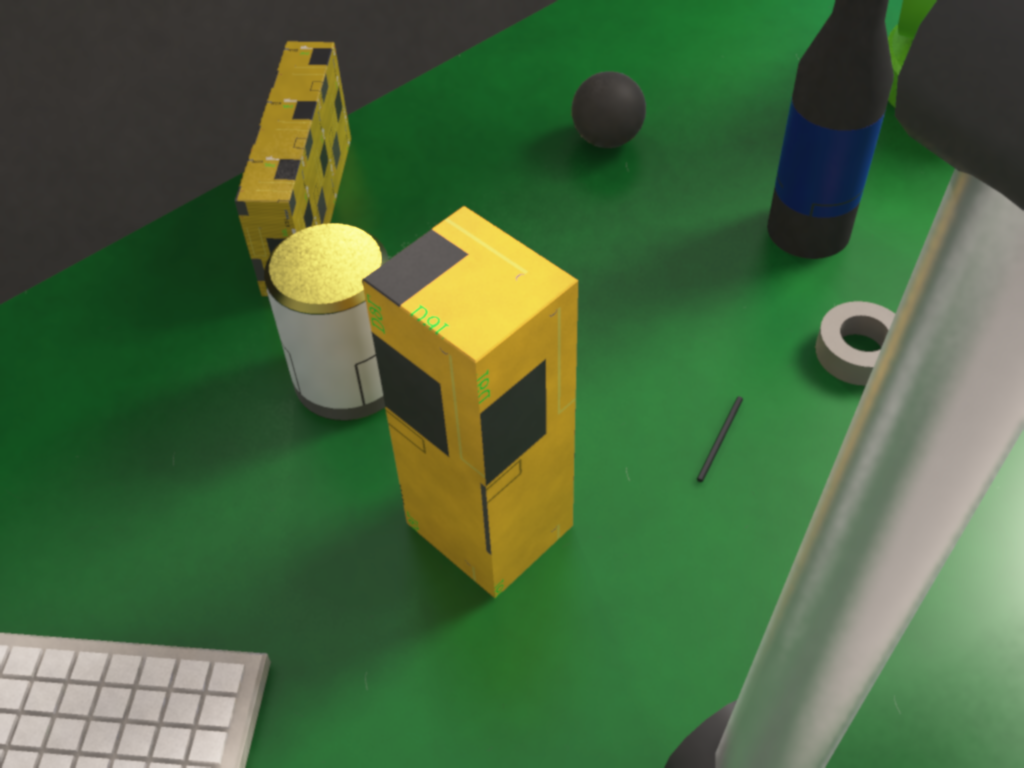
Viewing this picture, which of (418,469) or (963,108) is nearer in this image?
(963,108)

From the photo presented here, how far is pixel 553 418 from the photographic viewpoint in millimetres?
593

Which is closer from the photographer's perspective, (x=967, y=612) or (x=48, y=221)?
(x=967, y=612)

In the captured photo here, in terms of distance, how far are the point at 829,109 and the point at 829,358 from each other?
6.23 inches

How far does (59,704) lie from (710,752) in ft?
1.158

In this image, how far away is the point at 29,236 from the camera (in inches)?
42.02

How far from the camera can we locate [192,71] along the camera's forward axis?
1.083 metres

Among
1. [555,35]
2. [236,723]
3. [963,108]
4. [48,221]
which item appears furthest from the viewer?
[48,221]

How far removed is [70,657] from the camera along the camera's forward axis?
0.634 metres

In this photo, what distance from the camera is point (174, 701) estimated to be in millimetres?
616

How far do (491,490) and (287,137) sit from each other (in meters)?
0.333

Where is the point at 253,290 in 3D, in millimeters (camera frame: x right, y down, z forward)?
(-184, -66, 827)

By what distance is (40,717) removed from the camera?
0.613 meters

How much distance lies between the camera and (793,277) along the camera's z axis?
819 mm

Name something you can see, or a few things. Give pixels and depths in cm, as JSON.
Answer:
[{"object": "ball", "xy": [608, 109], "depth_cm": 86.8}, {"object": "can", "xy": [327, 318], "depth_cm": 67.0}]

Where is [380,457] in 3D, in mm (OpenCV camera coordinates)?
(-83, 46, 732)

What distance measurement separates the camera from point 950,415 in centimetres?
28.0

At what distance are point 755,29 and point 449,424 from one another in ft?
1.963
